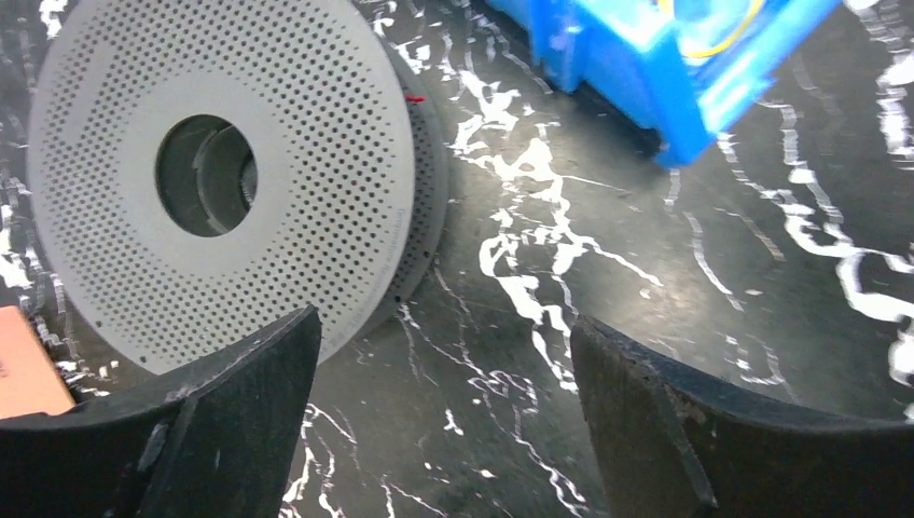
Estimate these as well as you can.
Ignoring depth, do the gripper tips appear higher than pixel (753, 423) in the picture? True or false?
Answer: True
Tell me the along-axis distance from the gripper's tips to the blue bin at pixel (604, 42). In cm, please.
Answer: Around 5.5 cm
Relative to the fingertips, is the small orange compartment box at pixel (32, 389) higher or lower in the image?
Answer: Lower
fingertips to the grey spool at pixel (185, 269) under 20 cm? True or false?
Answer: True
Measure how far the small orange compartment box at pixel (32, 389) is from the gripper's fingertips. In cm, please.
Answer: Around 31.5 cm
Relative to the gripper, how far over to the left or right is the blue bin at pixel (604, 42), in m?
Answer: 0.048 m right
